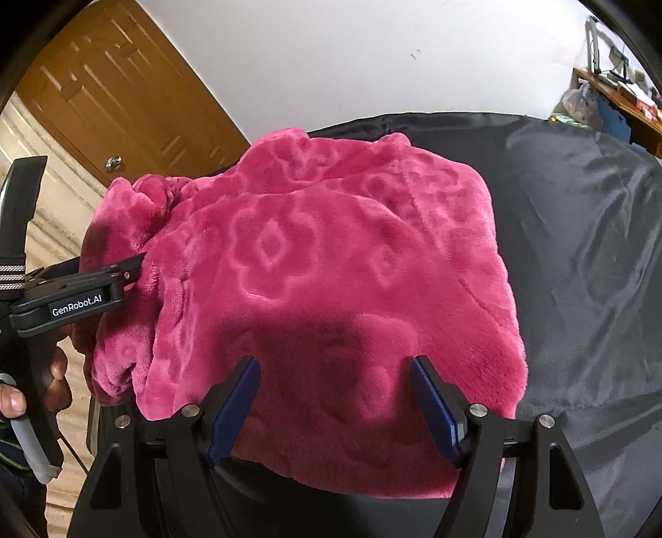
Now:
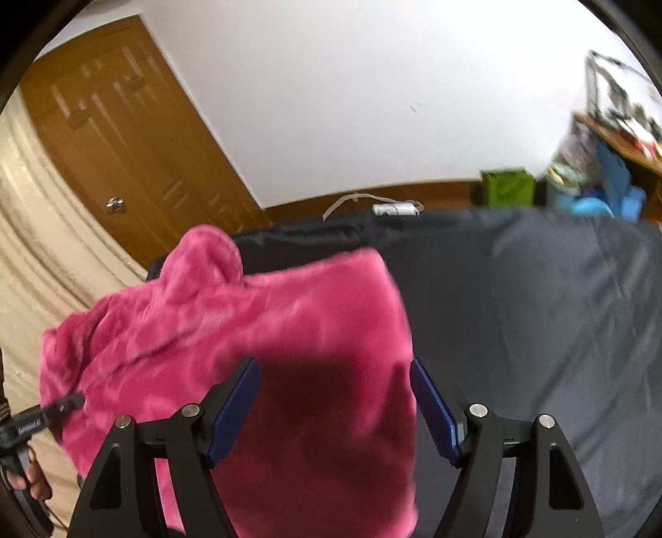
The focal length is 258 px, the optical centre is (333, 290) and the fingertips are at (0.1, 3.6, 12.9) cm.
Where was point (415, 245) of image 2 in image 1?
[436, 135]
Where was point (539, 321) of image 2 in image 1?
[553, 195]
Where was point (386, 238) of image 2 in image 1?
[409, 131]
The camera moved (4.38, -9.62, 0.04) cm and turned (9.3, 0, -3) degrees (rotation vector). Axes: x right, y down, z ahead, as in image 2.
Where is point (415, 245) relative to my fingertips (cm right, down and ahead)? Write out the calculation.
In image 1: (436, 135)
Lens distortion: too large to triangulate
Estimated depth ~ 31.3 cm
Right of the camera ~ 10.5 cm
Down from the camera ~ -5.8 cm
Offset = (right, down, depth) - fingertips = (10.5, -5.8, 31.3) - (0.1, 3.6, 12.9) = (10.4, -9.4, 18.4) cm
Between the fingers? no
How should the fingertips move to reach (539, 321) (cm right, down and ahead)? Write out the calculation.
In image 1: (553, 195)
Lens distortion: too large to triangulate
Estimated depth ~ 20.6 cm
Right of the camera ~ 21.7 cm
Down from the camera ~ 3.2 cm
Offset = (right, down, depth) - fingertips = (21.7, 3.2, 20.6) - (0.1, 3.6, 12.9) = (21.6, -0.4, 7.7) cm
Between the fingers? no
